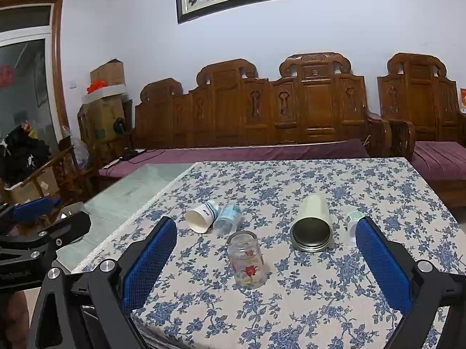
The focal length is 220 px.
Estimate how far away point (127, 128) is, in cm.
185.8
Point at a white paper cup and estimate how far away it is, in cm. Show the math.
Position in the image: (200, 217)
Opposite edges: (198, 205), (209, 227)
Apparent span = √((209 - 198)² + (227 - 205)²) = 25 px
Real span ≈ 6.2 cm
Distance from the camera = focal length × real span / apparent span = 220 × 6.2 / 25 = 54.6 cm
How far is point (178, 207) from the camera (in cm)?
67.3
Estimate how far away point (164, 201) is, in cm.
72.5
